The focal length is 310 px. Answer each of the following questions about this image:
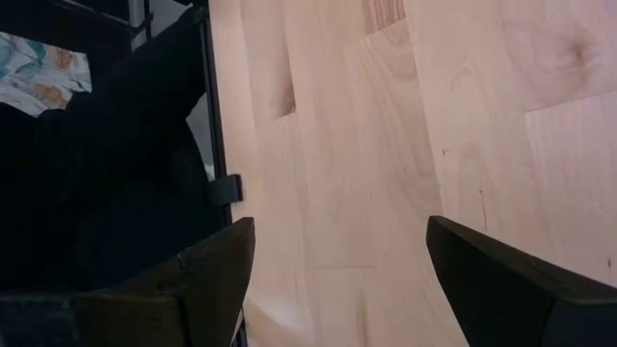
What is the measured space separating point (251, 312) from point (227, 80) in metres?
0.214

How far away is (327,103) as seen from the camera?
0.226 m

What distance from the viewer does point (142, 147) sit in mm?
378

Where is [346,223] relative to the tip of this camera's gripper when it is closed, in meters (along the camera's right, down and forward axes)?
(0.015, 0.015, 0.107)

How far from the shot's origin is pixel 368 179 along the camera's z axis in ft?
0.676

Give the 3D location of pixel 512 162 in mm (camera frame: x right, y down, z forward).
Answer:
(103, -7, 158)

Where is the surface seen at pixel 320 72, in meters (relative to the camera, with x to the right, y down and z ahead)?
(0.008, -0.076, 0.230)

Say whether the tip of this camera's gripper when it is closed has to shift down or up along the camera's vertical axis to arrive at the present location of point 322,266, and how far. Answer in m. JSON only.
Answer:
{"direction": "down", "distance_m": 0.048}

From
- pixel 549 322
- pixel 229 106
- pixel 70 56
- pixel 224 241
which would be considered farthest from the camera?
pixel 70 56

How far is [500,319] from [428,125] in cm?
13.1

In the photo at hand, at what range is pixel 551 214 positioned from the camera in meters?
0.148

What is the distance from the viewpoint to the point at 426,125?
0.184 meters

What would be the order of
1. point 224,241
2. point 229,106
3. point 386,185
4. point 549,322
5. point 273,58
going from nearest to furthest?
point 549,322
point 224,241
point 386,185
point 273,58
point 229,106

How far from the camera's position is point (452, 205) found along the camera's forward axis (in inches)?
6.89

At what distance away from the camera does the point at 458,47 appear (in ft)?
0.567

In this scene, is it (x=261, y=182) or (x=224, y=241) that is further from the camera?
(x=261, y=182)

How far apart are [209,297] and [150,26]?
227.7 centimetres

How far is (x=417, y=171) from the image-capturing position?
0.187 m

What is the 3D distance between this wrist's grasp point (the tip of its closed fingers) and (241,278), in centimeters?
3.7

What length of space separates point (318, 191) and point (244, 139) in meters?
0.092

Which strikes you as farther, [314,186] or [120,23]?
[120,23]

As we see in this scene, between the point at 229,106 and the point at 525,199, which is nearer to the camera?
the point at 525,199

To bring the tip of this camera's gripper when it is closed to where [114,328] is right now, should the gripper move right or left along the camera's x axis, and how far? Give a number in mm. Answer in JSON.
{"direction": "left", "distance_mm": 37}

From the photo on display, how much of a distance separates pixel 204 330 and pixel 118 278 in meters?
0.354

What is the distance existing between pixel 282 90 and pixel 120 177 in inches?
10.10

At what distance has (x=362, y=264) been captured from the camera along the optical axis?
0.209 metres

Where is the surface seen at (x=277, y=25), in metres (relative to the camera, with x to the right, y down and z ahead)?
(-0.027, -0.124, 0.256)
